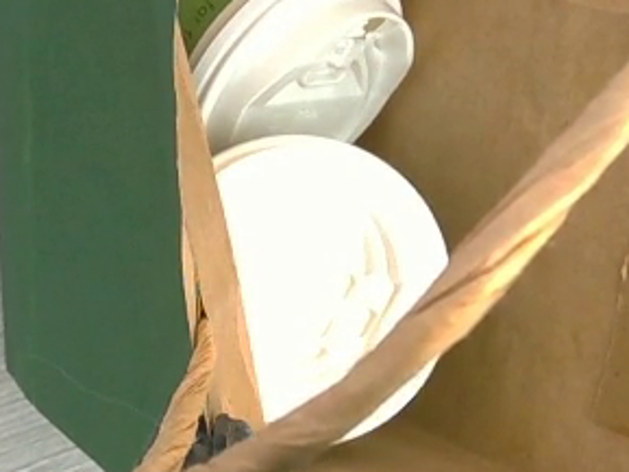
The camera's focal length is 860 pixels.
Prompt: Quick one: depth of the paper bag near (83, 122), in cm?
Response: 21.2 cm

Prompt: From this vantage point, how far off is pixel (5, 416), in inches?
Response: 14.3 in

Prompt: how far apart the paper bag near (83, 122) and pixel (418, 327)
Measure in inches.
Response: 5.7 in

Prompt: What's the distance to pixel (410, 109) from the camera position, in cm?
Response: 31.8 cm

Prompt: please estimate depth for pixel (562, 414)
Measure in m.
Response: 0.266 m

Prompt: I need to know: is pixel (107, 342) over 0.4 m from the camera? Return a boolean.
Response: False

